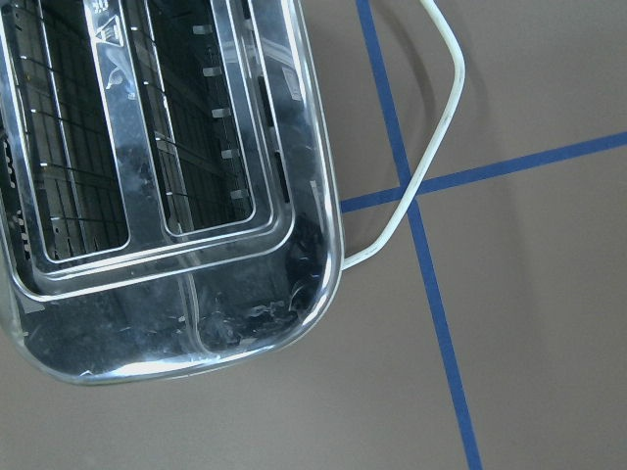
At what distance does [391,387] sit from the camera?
14.04 inches

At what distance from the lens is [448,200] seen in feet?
1.162

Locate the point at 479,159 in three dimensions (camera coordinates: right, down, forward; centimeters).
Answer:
(12.9, -6.0, 35.2)

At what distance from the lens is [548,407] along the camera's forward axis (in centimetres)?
34.6

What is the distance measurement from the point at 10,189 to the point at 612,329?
0.396m

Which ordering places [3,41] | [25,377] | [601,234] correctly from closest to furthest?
1. [3,41]
2. [601,234]
3. [25,377]

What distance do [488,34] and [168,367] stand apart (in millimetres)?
332

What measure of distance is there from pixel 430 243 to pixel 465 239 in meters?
0.027

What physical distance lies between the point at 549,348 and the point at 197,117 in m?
0.305

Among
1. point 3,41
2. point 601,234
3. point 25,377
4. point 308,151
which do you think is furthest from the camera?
point 25,377

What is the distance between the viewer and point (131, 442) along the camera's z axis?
1.224ft

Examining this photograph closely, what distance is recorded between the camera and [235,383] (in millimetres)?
367

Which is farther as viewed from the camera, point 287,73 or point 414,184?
point 414,184

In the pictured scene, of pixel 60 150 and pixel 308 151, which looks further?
pixel 60 150

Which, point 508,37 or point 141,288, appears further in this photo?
point 508,37

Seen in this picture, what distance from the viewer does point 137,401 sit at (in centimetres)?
37.3

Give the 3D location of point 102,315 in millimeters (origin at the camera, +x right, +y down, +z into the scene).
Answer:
(-86, 32, 186)

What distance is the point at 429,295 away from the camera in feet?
1.163

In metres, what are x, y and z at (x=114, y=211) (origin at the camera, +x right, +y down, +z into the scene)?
(-0.112, -0.014, 0.255)

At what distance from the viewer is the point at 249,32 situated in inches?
7.23

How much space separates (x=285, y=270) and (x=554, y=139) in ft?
0.889

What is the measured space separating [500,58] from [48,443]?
480 mm

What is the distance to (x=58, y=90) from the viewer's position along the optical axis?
0.747ft
